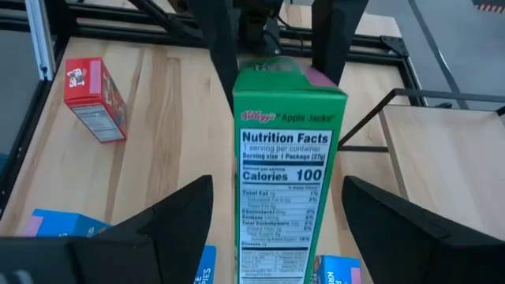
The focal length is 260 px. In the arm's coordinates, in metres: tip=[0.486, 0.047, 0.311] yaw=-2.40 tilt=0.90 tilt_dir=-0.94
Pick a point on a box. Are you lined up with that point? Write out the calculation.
Box: at (287, 189)
Going straight down, the gripper lands at: (279, 187)
Error right in the picture ≈ 0.004 m
Error up in the picture ≈ 0.001 m
Picture right, in the arm's axes = (cos(yaw), sin(yaw)) = (cos(-2.40), sin(-2.40)) = (-0.737, -0.675)
Picture up, in the arm's axes = (-sin(yaw), cos(yaw)) = (0.675, -0.737)
Move = error right · picture right + error up · picture up = 0.004 · (-0.737, -0.675) + 0.001 · (0.675, -0.737) = (-0.002, -0.003) m
New position = tip + move = (0.486, 0.047) + (-0.002, -0.003) = (0.484, 0.044) m
Distance to move = √((-0.002)² + (-0.003)²) = 0.004 m
Lined up (within 0.02 m)? 0.004 < 0.02, so yes
